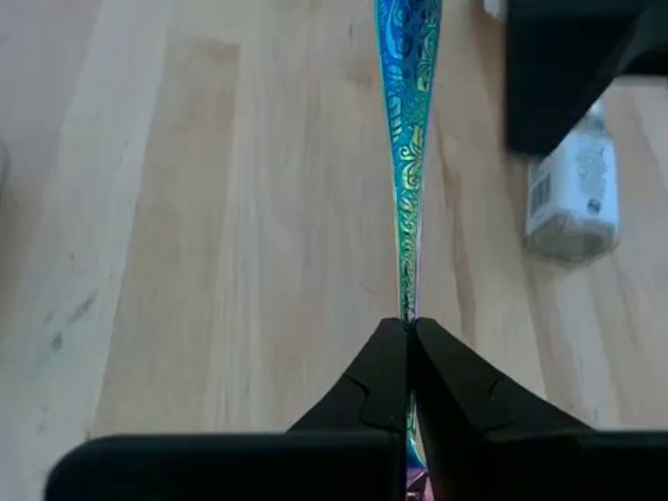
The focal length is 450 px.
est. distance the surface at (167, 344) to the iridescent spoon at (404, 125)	0.17 meters
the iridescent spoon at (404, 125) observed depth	0.11 meters
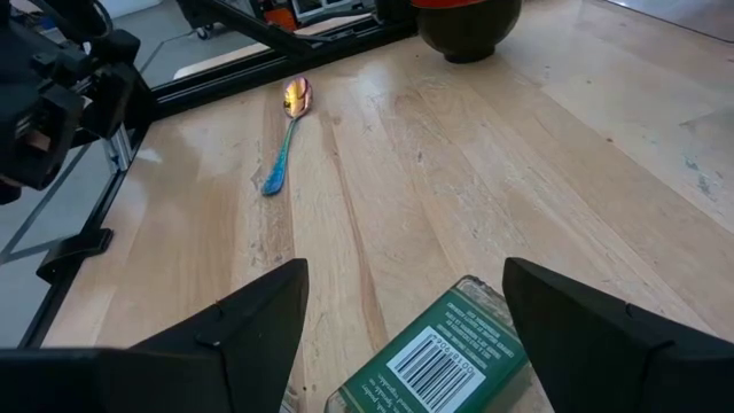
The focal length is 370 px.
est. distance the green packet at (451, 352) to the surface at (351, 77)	0.37 meters
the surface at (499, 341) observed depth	0.14 meters
